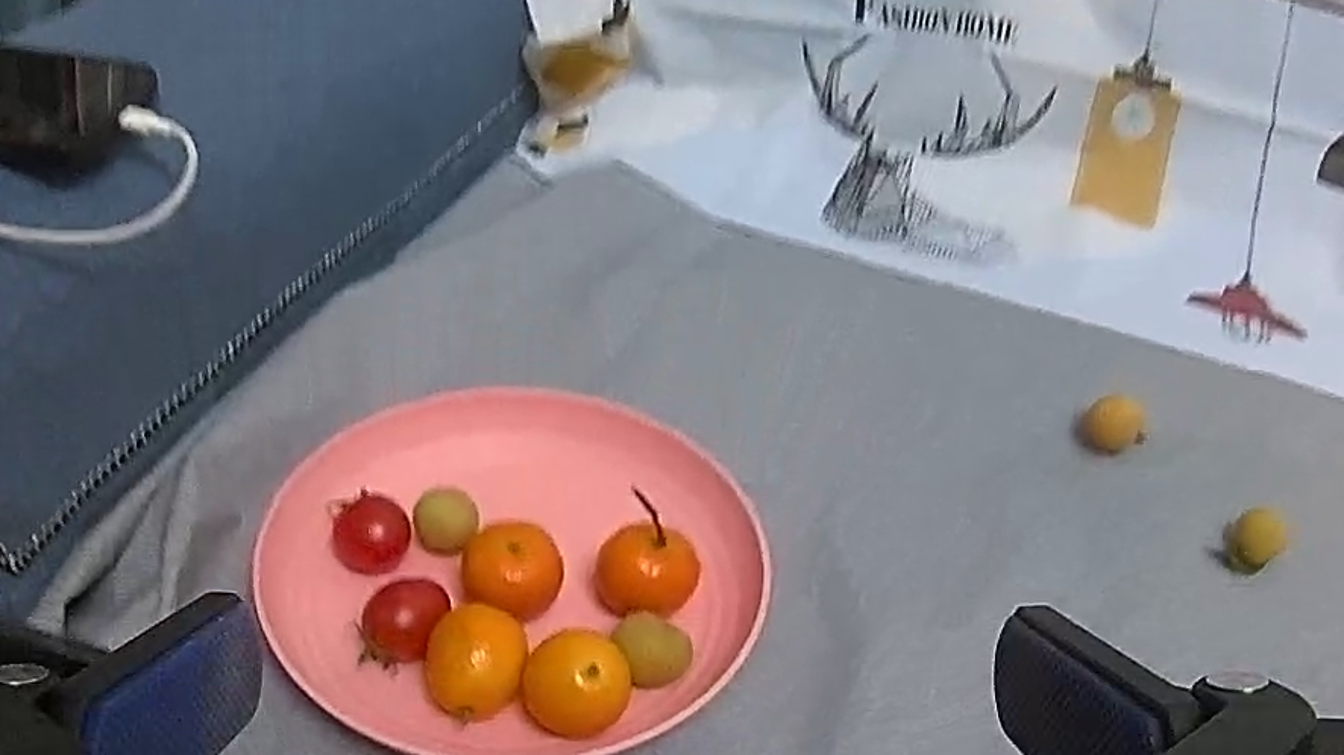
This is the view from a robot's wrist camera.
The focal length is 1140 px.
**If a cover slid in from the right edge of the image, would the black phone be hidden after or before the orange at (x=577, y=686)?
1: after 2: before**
1

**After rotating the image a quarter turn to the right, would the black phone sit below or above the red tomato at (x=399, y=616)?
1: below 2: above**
2

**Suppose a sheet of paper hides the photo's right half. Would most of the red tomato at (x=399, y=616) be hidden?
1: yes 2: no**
2

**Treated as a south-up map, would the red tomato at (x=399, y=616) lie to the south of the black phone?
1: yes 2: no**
2

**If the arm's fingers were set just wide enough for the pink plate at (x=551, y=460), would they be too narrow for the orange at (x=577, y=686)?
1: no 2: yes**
1

